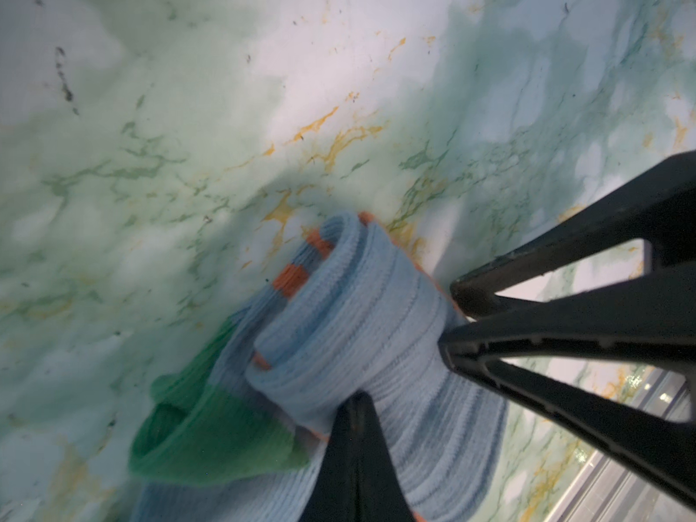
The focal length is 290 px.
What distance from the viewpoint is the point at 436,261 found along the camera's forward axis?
122mm

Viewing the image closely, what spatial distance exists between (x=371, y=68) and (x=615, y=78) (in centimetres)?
13.8

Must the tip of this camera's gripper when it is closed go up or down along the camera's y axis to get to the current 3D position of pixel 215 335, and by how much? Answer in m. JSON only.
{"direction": "up", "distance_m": 0.023}

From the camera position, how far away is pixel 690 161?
2.99 inches

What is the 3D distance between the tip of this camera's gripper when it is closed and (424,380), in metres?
0.026

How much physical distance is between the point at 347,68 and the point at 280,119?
2.9 cm

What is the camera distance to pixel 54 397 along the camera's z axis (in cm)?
8.5

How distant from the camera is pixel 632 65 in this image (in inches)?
5.69

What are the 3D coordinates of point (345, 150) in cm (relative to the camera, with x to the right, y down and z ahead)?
(-0.1, -3.7, 10.1)

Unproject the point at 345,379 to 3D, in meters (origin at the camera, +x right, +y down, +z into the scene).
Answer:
(-0.001, 0.030, 0.083)

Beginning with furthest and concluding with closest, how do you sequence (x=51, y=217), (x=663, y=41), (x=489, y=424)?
(x=663, y=41) > (x=489, y=424) > (x=51, y=217)

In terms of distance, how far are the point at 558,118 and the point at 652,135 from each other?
0.079 metres

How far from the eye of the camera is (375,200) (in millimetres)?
108

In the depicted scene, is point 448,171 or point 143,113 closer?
point 143,113

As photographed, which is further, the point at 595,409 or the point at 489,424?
the point at 489,424

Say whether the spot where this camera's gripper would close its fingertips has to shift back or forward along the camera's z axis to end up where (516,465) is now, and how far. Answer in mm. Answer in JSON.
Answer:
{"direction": "forward", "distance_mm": 63}

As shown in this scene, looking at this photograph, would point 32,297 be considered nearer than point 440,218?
Yes

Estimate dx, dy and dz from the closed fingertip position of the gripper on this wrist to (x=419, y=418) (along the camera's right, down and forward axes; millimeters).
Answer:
(23, 4, 2)

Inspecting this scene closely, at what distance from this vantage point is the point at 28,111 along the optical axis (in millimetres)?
72

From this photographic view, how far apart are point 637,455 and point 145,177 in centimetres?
14.6

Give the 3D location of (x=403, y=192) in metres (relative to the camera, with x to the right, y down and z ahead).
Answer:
(0.021, -0.025, 0.111)

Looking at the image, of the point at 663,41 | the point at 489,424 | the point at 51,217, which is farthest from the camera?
the point at 663,41

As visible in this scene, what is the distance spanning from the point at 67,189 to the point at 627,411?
6.31 inches

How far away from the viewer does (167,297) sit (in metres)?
0.090

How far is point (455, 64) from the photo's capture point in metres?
0.110

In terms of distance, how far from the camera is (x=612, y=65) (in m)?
0.139

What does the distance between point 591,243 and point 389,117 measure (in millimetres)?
76
